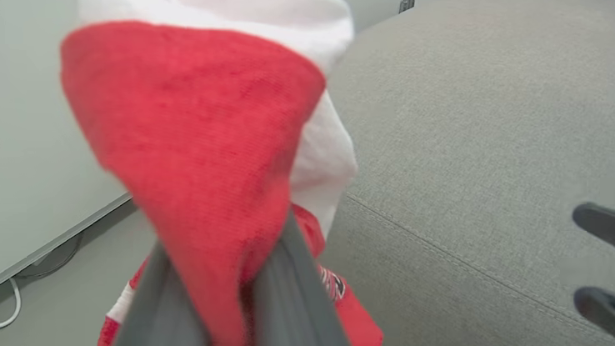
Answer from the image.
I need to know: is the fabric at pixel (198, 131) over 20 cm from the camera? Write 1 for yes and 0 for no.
0

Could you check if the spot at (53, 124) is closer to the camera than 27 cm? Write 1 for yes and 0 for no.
0

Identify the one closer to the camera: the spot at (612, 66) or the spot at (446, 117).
The closer one is the spot at (446, 117).

